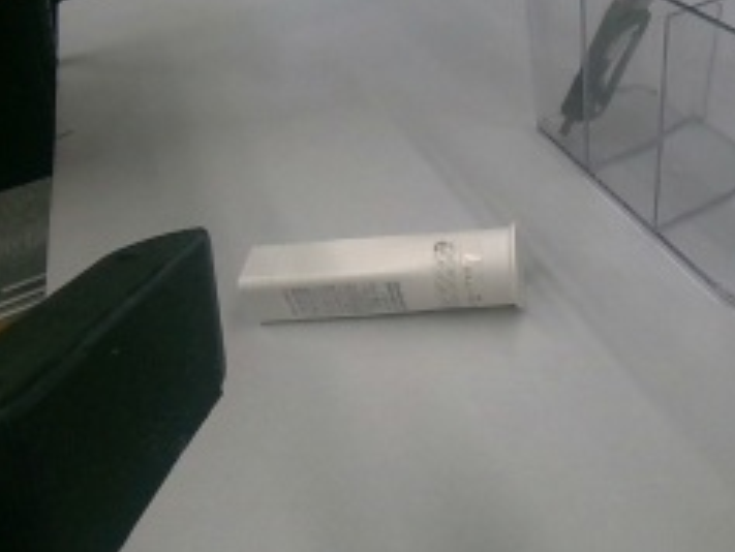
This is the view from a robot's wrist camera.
The white tube is roughly 0.9 inches across.
A ruler laid along the white tube would read about 3.4 inches.
From the viewpoint of this photo, the black pen is 7.7 inches away.
The real-world distance between the black pen at x=624, y=23 and the white tube at x=373, y=277 is approximately 4.2 inches.
